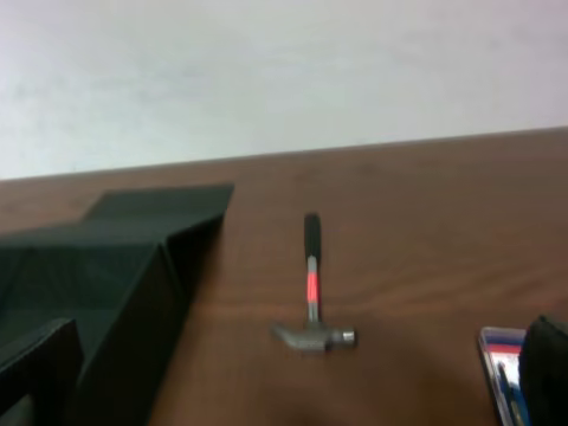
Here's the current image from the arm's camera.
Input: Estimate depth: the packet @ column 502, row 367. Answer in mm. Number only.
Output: 267
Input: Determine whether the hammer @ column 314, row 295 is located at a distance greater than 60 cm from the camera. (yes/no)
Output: no
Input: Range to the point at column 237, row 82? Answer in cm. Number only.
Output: 55.5
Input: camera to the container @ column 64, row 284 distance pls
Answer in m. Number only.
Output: 0.332
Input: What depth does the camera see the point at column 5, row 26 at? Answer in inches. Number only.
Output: 20.4
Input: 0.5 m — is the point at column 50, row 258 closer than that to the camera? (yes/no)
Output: yes
